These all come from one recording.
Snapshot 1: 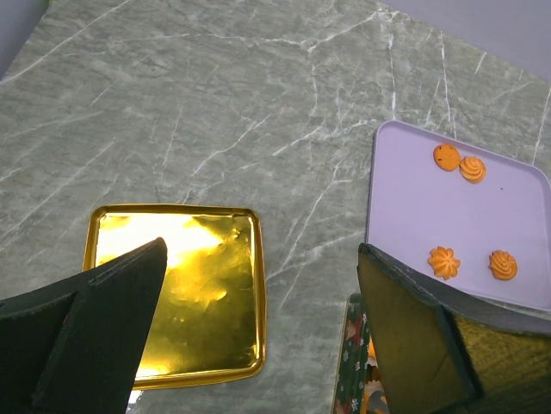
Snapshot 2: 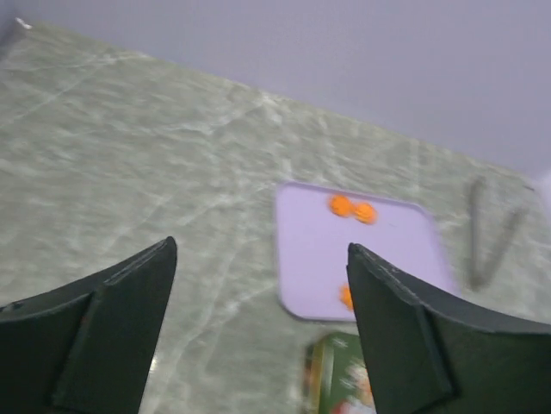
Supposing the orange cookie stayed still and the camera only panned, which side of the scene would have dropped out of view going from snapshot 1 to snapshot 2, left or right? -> left
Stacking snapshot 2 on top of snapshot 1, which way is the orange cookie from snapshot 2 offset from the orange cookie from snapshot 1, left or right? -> left
